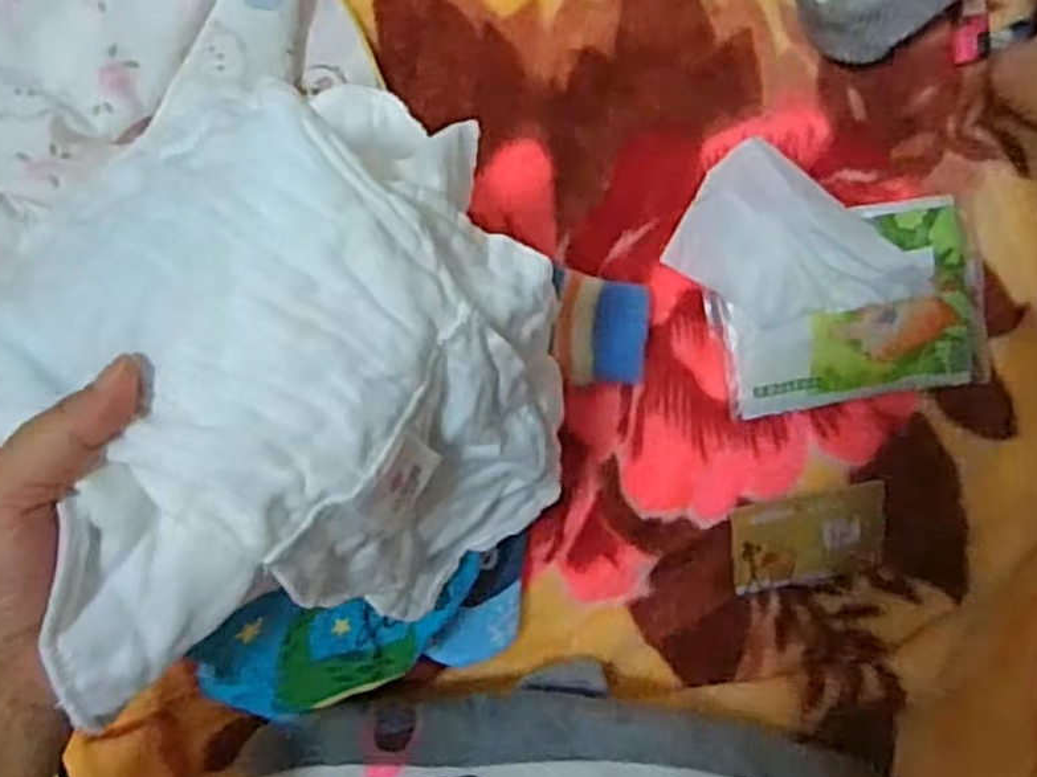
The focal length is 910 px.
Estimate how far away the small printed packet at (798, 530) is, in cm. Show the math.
Edge pixels: (730, 553), (884, 524)
Real size ~ 8.6 cm
Size in the image = sqrt((884 - 730)**2 + (553 - 524)**2) = 157 px
Distance = focal length * real size / size in the image = 910 * 8.6 / 157 = 49.8 cm
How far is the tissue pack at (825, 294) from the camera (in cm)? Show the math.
Edge pixels: (662, 264), (979, 264)
Real size ~ 16.5 cm
Size in the image = 979 - 662 = 317 px
Distance = focal length * real size / size in the image = 910 * 16.5 / 317 = 47.4 cm
